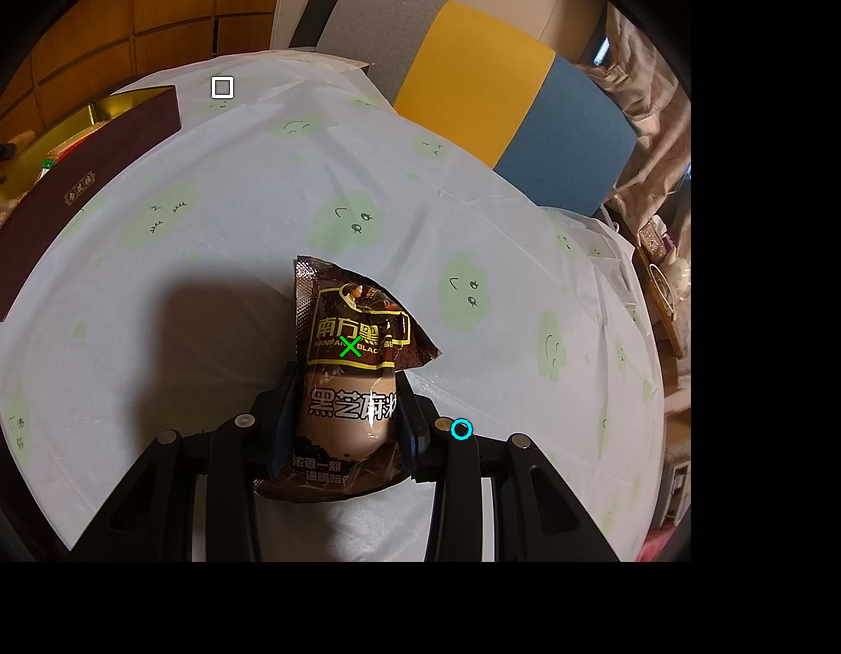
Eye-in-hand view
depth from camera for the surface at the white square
about 11.0 inches
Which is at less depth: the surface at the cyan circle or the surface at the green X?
the surface at the cyan circle
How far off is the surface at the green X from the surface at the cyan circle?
about 2.0 inches
